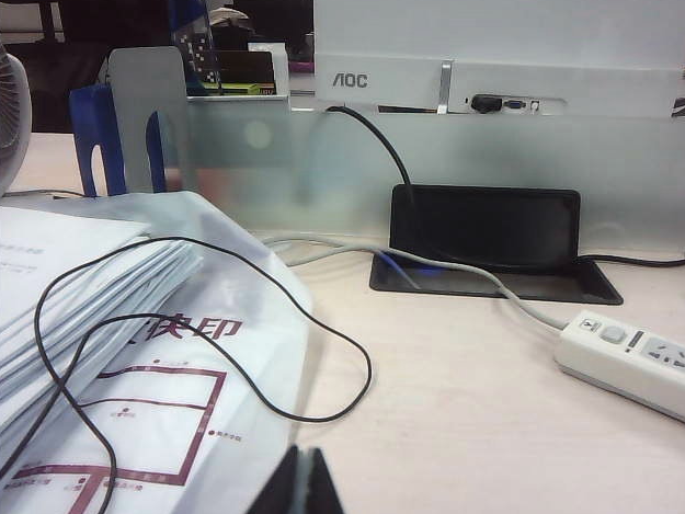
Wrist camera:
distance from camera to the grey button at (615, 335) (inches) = 15.4
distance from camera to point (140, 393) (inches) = 13.5
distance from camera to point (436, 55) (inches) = 29.3
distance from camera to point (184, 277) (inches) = 17.8
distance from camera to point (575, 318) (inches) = 16.5
